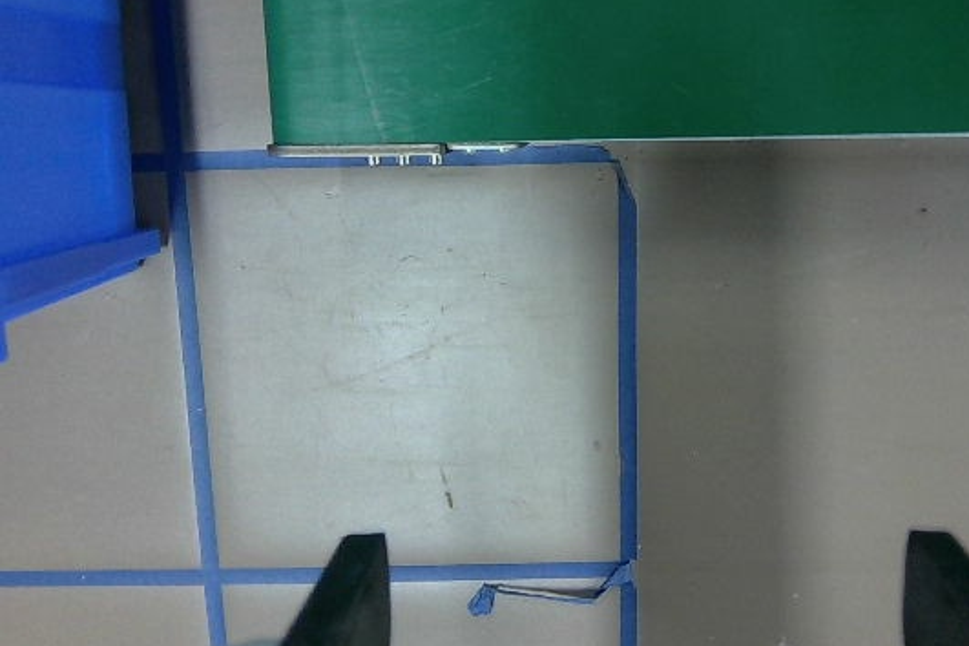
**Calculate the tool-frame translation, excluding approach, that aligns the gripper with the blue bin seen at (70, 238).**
Left: 254 mm, up: 35 mm.

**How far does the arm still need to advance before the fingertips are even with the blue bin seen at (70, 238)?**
Approximately 234 mm.

